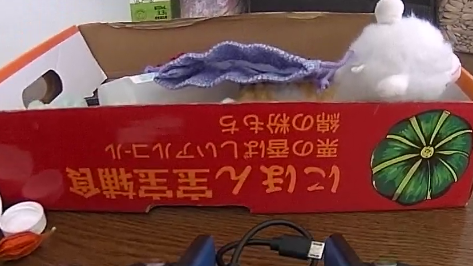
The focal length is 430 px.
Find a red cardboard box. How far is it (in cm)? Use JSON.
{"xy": [264, 156], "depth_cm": 21.7}
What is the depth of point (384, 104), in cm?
20.1
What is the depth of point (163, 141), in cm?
21.2
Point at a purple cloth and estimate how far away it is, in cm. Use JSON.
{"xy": [229, 60], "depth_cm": 21.0}
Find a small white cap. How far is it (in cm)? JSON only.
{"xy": [23, 217], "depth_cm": 21.9}
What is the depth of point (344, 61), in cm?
21.4
